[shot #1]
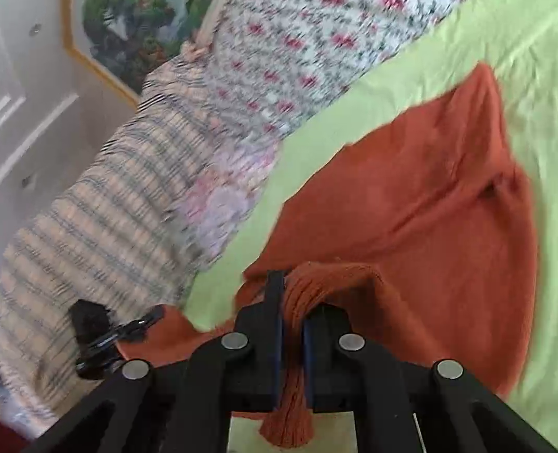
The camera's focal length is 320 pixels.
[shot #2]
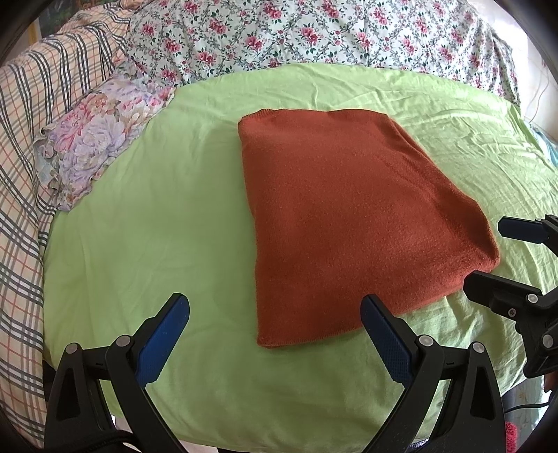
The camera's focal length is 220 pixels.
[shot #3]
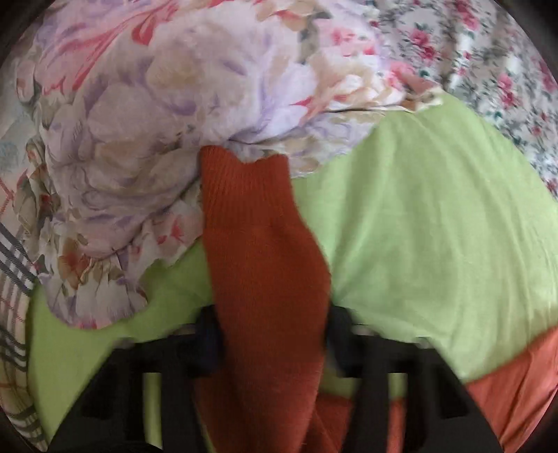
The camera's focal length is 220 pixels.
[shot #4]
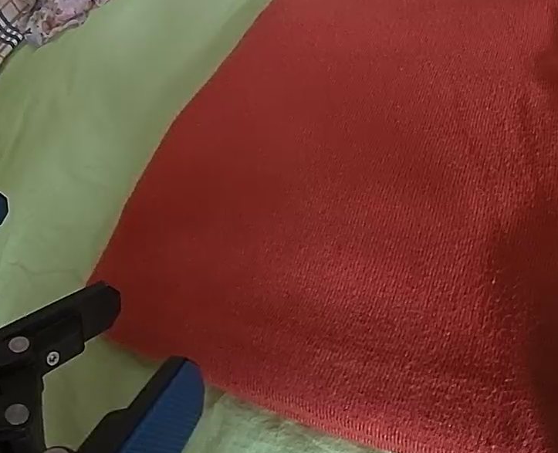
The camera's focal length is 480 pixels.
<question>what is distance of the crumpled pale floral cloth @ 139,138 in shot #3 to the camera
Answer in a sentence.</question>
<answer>I'd say 9.3cm.</answer>
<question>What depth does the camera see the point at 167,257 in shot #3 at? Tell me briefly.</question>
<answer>Close to 12.3cm.</answer>
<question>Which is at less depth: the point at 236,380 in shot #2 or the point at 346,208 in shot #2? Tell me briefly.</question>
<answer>The point at 236,380 in shot #2, I think.</answer>
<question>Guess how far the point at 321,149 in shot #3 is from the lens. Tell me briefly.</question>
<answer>About 16.3cm from the camera.</answer>
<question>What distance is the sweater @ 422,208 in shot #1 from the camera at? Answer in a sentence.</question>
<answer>It's roughly 30.1cm from the lens.</answer>
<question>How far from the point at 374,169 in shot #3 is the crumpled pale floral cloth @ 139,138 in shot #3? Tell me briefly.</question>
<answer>16.3cm or so.</answer>
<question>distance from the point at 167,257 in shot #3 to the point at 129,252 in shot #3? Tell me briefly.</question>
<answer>approx 2.9cm</answer>
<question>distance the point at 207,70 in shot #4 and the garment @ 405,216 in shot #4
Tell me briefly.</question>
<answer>About 24.3cm apart.</answer>
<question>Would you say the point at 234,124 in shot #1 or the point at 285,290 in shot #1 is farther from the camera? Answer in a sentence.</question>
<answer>That would be the point at 234,124 in shot #1.</answer>
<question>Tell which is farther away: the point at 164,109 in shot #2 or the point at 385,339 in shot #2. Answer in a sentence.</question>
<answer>The point at 164,109 in shot #2 is further.</answer>
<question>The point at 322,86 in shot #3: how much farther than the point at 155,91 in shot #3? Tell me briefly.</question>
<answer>6.1cm.</answer>
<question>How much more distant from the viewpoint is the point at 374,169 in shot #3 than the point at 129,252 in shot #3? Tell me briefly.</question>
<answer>3.2cm.</answer>
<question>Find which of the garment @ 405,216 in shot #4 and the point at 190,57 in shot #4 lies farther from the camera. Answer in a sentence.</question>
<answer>The point at 190,57 in shot #4 sits farther back.</answer>
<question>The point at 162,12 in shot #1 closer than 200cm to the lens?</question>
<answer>yes</answer>
